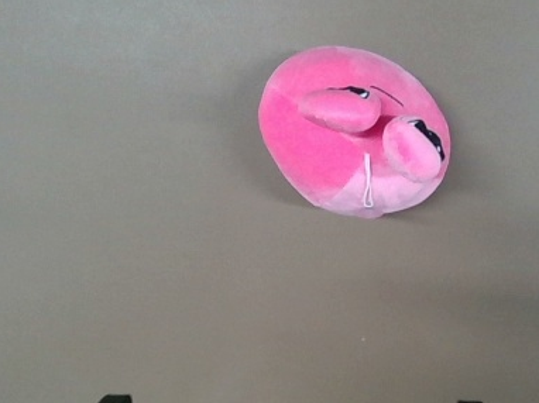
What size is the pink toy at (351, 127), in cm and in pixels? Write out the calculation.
Physical size ≈ 17.2 cm
Edges: (302, 53), (405, 207)
Size in pixels = √((405 - 302)² + (207 - 53)²) = 185 px
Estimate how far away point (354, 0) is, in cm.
56.2
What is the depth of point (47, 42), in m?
0.58
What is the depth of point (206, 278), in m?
0.63
